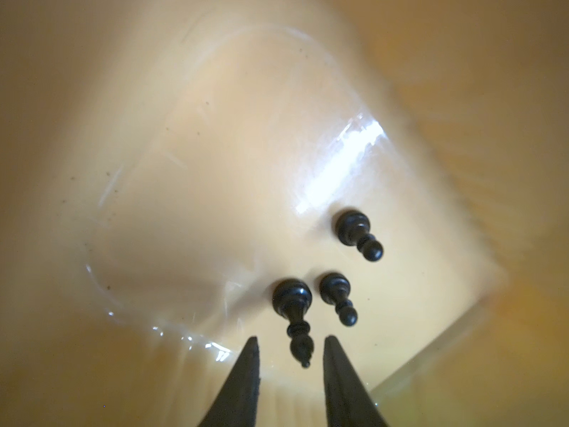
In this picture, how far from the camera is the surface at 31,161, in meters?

0.081 m

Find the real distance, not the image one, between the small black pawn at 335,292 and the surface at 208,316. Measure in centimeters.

6.3 cm

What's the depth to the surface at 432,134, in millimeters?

87 mm

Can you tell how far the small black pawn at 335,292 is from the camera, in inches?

4.5 in

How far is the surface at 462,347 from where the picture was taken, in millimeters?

160 mm

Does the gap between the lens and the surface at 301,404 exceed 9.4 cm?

Yes

